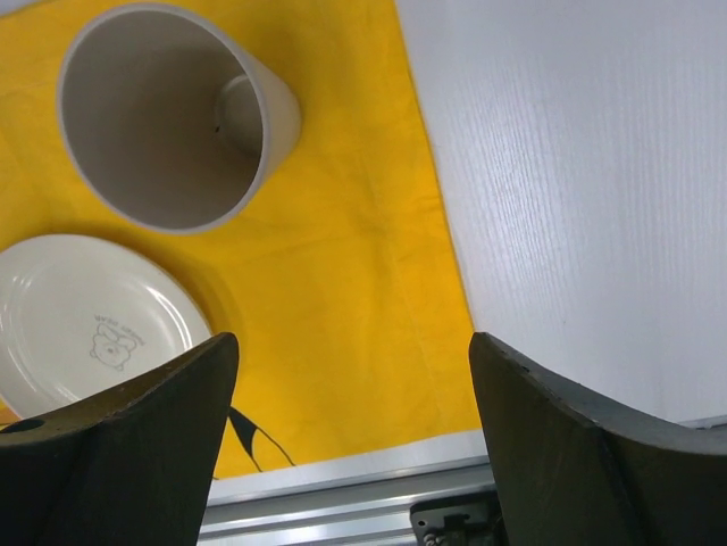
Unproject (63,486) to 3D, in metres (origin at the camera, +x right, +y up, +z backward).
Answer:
(-0.042, -0.029, -0.061)

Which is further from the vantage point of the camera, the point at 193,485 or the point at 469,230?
the point at 469,230

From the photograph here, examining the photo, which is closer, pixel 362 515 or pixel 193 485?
pixel 193 485

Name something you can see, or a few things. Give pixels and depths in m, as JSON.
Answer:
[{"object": "cup", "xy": [169, 115], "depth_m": 0.242}]

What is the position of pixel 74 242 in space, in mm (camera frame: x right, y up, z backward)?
(-207, 24, -316)

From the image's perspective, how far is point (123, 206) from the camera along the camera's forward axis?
0.19 meters

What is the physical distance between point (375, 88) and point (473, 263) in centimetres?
13.6

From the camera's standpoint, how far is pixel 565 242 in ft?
1.01

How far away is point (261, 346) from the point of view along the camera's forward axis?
13.94 inches

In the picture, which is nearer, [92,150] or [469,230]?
[92,150]

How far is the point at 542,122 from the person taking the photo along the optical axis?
28.1cm

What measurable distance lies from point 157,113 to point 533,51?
220 millimetres

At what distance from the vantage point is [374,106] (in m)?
0.28

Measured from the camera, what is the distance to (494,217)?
1.001 feet

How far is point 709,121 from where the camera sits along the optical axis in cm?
27.6

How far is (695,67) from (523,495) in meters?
0.29

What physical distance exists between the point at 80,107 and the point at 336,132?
15.0 centimetres

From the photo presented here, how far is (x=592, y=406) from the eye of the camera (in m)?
0.09
